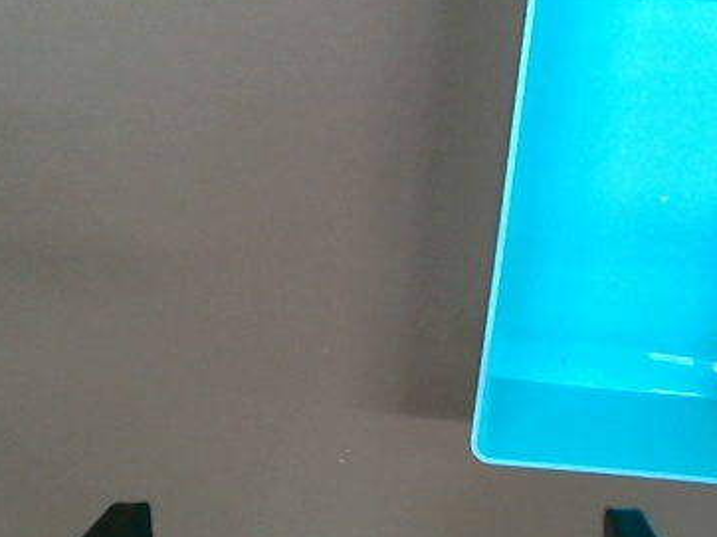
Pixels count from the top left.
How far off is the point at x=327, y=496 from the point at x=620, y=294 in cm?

28.6 cm

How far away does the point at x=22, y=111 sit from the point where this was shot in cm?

55.6 cm

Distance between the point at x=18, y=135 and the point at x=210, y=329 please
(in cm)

19.3 cm

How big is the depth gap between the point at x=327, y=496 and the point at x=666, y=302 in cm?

8.9 cm

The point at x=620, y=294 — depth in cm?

54.6 cm

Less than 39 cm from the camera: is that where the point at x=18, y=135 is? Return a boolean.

false

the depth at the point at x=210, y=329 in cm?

59.5 cm

